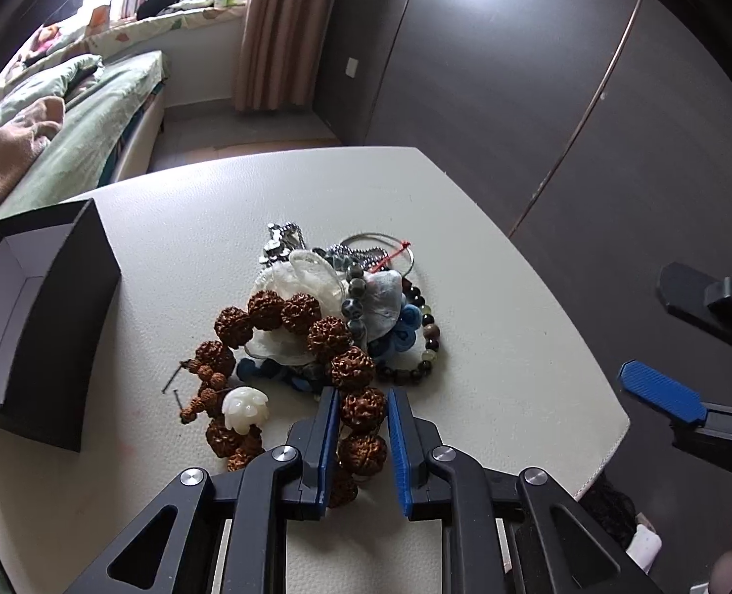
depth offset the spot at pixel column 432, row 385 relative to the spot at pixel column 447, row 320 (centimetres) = -2.9
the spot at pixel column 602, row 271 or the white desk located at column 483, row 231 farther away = spot at pixel column 602, row 271
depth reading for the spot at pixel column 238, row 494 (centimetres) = 5.7
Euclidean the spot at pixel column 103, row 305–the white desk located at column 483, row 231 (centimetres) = 28.5
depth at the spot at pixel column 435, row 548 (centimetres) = 9.7
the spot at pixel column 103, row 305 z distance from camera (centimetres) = 12.3
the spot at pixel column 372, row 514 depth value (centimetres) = 10.5
